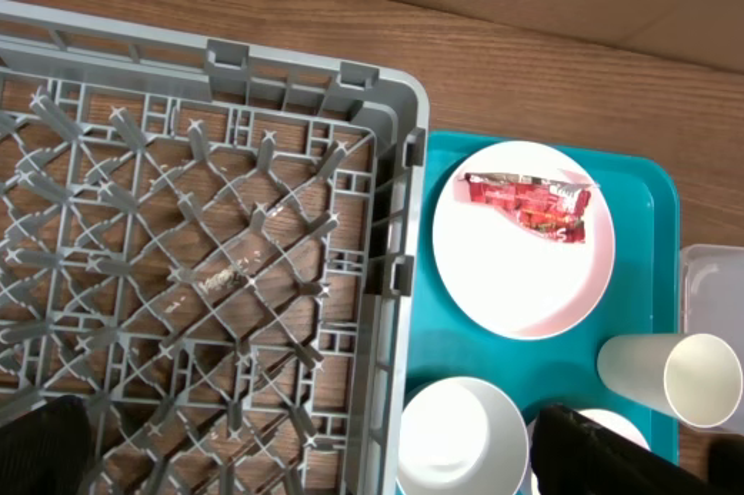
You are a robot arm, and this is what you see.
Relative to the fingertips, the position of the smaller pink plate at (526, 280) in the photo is higher.
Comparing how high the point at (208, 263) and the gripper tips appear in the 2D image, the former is higher.
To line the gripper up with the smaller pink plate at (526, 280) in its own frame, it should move 0.206m right and 0.144m down.
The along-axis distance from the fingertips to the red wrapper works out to 0.343m.
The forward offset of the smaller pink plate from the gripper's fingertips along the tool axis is 0.322m.
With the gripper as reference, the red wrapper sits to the right.
